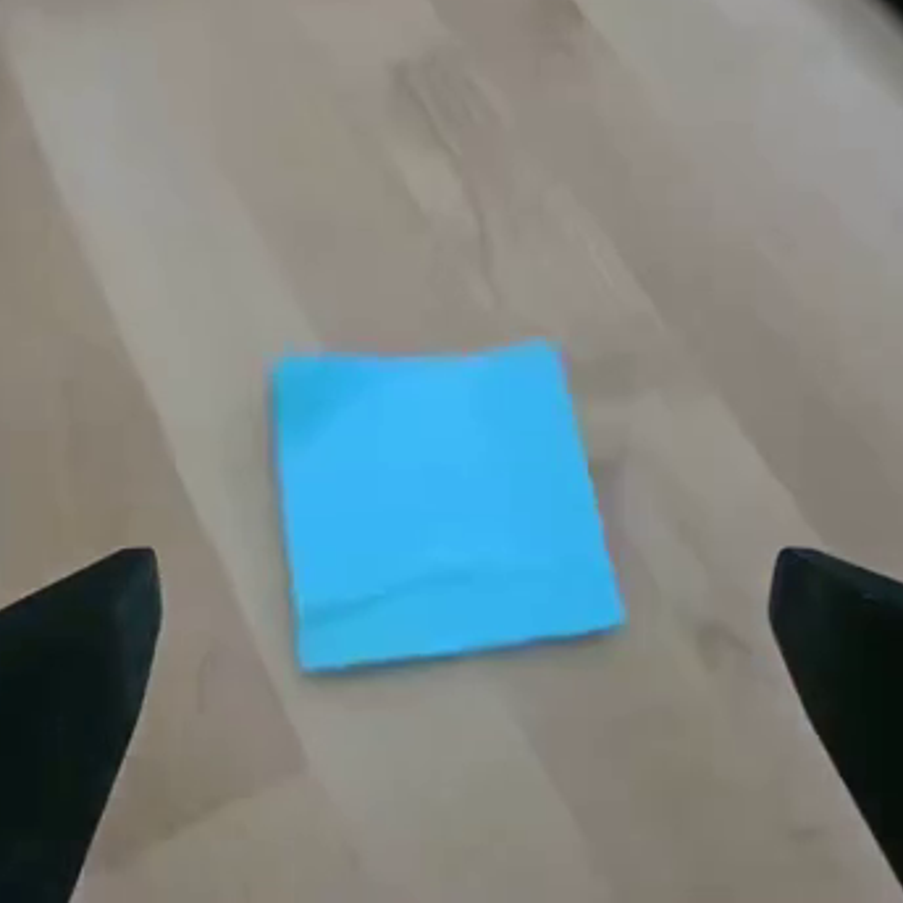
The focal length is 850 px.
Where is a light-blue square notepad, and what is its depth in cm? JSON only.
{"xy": [444, 536], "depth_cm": 20.1}
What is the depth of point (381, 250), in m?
0.24
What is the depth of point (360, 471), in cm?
20.5
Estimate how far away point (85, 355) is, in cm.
22.0
